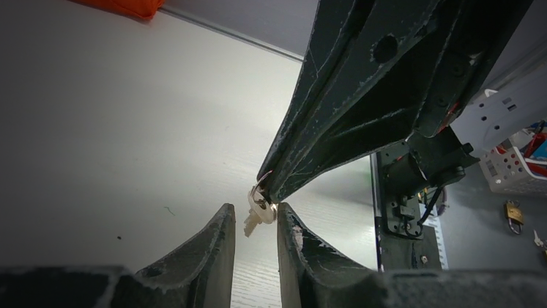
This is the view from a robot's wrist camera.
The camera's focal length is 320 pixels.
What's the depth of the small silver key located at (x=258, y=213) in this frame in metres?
approx. 0.158 m

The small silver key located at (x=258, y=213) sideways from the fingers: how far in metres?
0.001 m right

